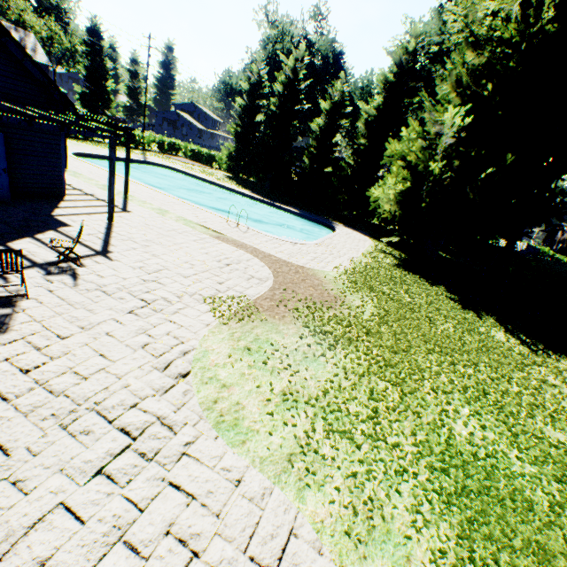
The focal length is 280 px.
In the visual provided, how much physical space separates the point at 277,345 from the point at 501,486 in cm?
478

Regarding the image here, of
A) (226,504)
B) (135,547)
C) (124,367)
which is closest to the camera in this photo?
(135,547)

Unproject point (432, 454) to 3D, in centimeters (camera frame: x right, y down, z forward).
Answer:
(268, 306, 509)

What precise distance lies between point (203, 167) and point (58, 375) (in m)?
34.6

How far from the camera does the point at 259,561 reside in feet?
10.3

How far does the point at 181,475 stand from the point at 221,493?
57 cm

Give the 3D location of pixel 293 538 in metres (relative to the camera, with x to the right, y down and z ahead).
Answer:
(0.12, 3.06, 3.40)

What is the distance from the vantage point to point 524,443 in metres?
6.00

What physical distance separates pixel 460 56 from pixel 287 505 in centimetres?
2402

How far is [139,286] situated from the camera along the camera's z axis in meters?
7.39

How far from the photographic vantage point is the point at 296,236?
25.1m

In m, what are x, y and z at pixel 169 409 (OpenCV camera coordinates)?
(-1.80, 1.99, 4.47)

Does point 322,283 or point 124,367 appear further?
point 322,283

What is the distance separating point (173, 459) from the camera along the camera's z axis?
12.6ft

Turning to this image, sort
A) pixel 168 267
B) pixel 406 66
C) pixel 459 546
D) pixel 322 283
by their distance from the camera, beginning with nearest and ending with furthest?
1. pixel 459 546
2. pixel 168 267
3. pixel 322 283
4. pixel 406 66

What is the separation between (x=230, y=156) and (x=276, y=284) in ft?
92.3

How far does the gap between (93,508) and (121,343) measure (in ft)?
9.39

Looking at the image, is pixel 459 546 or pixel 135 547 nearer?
pixel 135 547

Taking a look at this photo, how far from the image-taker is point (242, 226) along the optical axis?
50.8 feet

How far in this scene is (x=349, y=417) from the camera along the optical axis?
17.3 ft

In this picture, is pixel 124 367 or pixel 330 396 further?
pixel 330 396

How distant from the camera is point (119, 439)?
3.87 meters

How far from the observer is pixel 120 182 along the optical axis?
16.7 m
